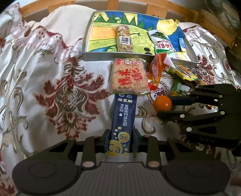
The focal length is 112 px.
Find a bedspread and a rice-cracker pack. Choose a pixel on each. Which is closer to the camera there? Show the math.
Bedspread: pixel (52, 84), depth ≈ 20.2 cm
Rice-cracker pack: pixel (129, 76), depth ≈ 22.4 cm
Compare the depths: 20.2 < 22.4
Closer to the camera: bedspread
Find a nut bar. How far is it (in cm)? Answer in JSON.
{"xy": [123, 38], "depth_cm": 27.0}
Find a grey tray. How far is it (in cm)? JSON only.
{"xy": [105, 56], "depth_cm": 25.7}
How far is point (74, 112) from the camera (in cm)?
18.7
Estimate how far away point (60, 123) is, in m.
0.167
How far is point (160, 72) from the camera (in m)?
0.234
